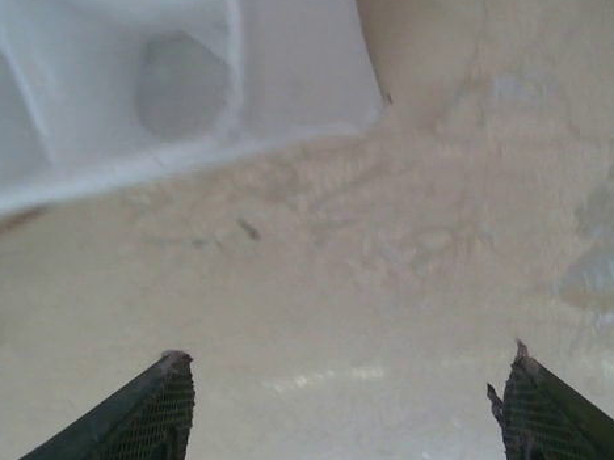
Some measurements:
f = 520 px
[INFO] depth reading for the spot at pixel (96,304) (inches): 10.7
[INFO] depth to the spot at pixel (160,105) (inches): 9.4
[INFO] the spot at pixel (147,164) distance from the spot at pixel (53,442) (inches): 3.2
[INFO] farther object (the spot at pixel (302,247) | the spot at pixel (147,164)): spot at pixel (302,247)
